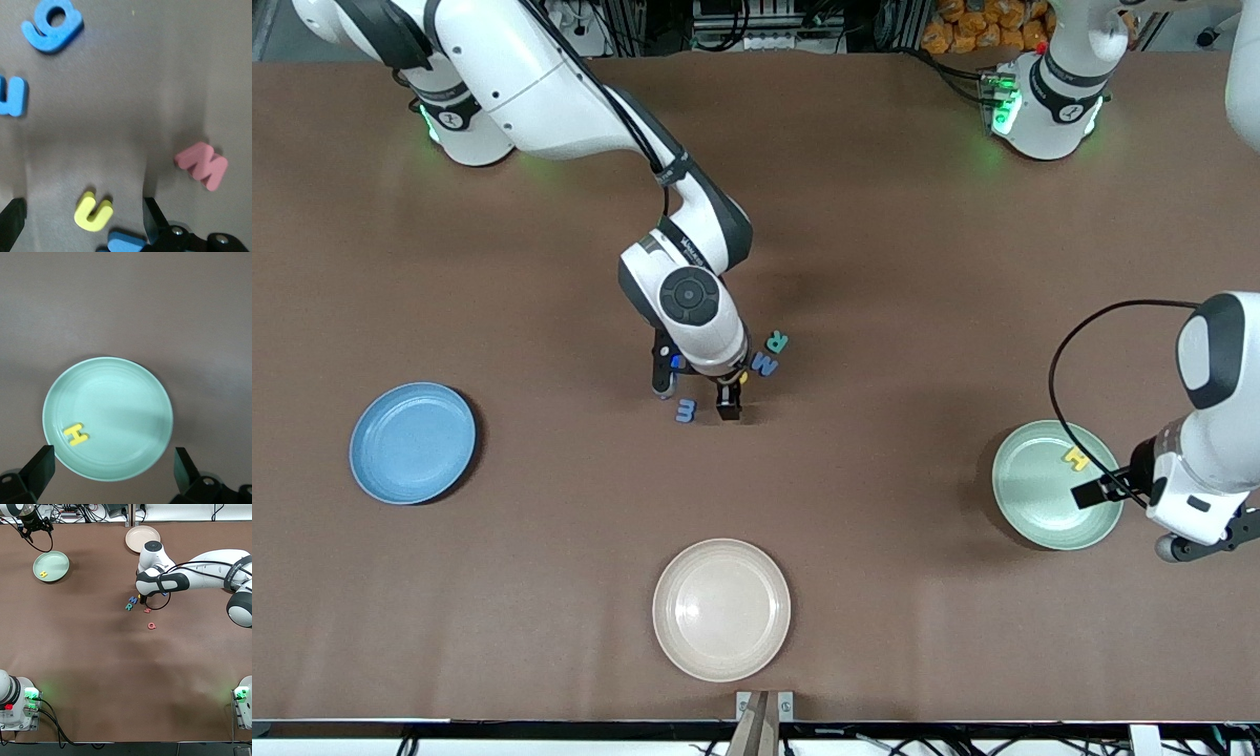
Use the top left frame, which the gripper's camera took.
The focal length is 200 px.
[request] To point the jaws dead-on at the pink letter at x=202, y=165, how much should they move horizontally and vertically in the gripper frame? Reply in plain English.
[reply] Shift 83 millimetres to the right and 36 millimetres up.
